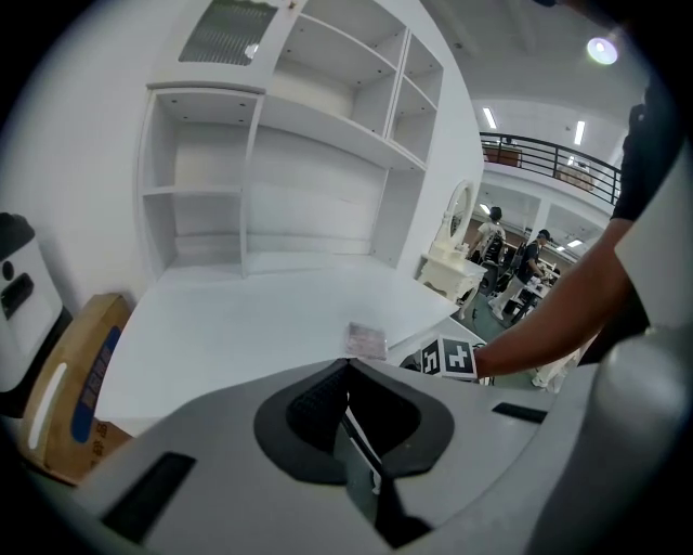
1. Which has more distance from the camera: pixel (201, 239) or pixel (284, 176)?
pixel (284, 176)
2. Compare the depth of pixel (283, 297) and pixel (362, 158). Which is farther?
pixel (362, 158)
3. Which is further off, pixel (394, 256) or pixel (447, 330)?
pixel (394, 256)
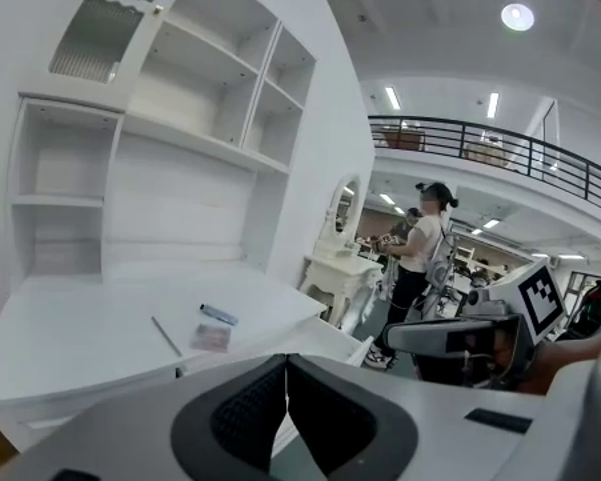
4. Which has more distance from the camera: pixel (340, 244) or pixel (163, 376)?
pixel (340, 244)
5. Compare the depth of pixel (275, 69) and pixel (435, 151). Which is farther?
pixel (435, 151)
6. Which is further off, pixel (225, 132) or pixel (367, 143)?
pixel (367, 143)
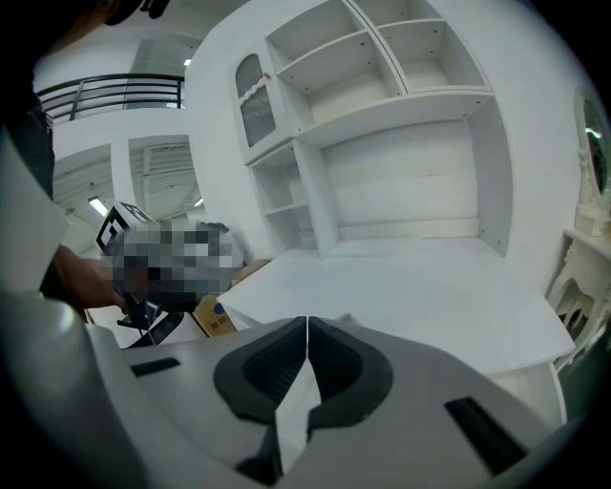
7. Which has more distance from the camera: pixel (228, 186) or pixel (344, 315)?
pixel (228, 186)
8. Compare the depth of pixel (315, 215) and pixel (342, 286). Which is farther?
pixel (315, 215)
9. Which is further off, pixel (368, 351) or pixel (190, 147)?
pixel (190, 147)
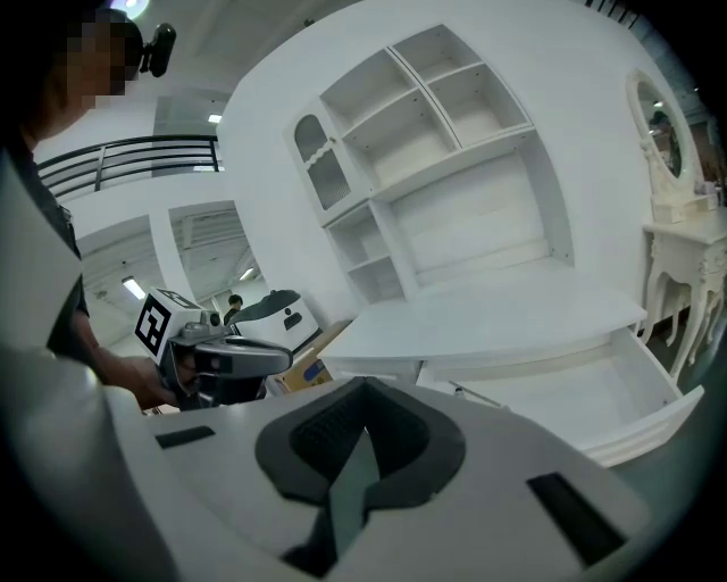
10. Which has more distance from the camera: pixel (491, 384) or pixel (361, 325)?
pixel (361, 325)
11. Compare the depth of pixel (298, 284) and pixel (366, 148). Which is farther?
pixel (298, 284)
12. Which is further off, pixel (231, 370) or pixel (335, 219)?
pixel (335, 219)
